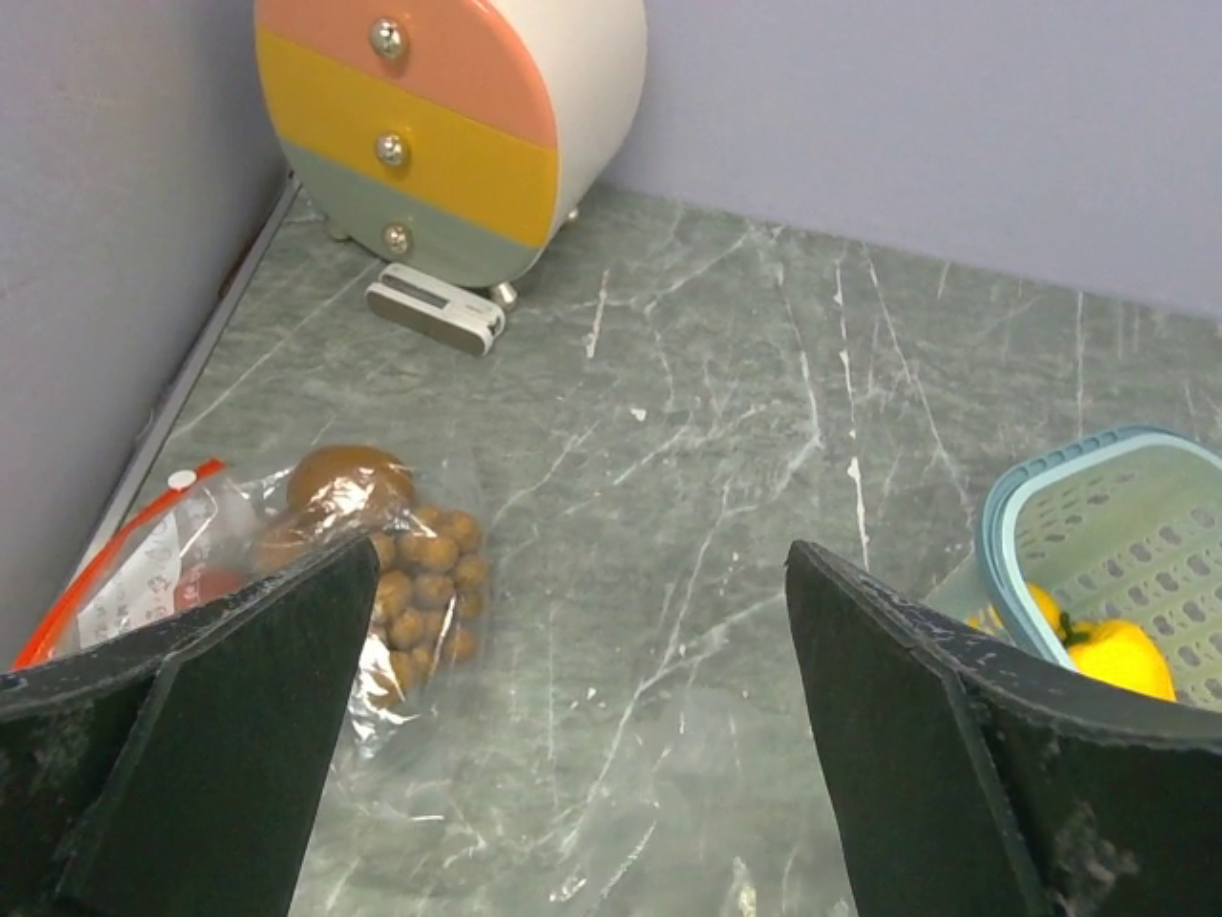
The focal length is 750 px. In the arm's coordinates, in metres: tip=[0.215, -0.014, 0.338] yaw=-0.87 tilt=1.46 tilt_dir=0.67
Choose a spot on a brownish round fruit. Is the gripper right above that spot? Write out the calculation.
Brownish round fruit: at (344, 488)
Going straight down, the gripper lands at: (502, 813)
Gap right in the picture ≈ -0.107 m
Gap up in the picture ≈ 0.151 m
Picture right, in the arm's axes = (cos(yaw), sin(yaw)) = (cos(-0.87), sin(-0.87)) = (0.645, -0.764)
Picture up, in the arm's axes = (-sin(yaw), cos(yaw)) = (0.764, 0.645)
Move = gap right × picture right + gap up × picture up = -0.107 × (0.645, -0.764) + 0.151 × (0.764, 0.645) = (0.046, 0.179) m
Goal = tip + move = (0.215, -0.014) + (0.046, 0.179) = (0.261, 0.165) m
Distance to move = √(0.046² + 0.179²) = 0.185 m
Lined up (within 0.02 m)? 0.185 ≥ 0.02, so no
